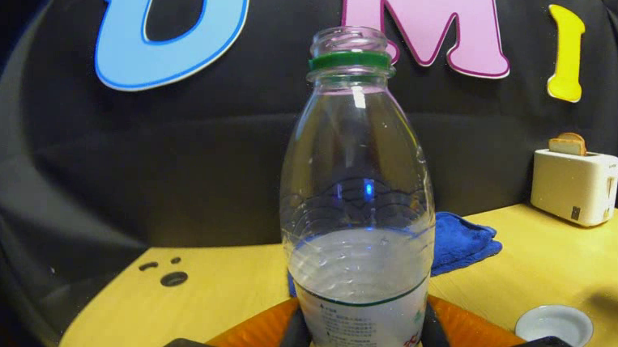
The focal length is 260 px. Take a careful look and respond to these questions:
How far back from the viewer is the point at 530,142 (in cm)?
43.0

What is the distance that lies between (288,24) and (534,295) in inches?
21.22

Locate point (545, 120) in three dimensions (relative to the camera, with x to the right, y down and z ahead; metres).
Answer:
(0.528, -0.149, 0.406)

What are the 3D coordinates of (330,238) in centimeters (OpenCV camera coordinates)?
(0.7, 2.5, 8.7)

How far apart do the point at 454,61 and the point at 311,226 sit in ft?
1.368

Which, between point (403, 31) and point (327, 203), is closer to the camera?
point (327, 203)

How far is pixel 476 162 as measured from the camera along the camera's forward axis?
0.434 metres

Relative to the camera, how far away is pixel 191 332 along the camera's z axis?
0.240 meters

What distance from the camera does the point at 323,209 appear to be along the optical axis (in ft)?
0.289

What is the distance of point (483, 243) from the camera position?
337mm

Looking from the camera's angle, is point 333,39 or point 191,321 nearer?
point 333,39

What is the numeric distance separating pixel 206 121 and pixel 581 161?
692 mm

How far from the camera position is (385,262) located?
0.084m

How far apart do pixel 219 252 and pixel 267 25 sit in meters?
0.440

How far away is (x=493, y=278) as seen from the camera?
0.269 metres

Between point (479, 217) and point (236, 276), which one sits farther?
point (479, 217)

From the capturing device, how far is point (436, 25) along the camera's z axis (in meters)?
0.321
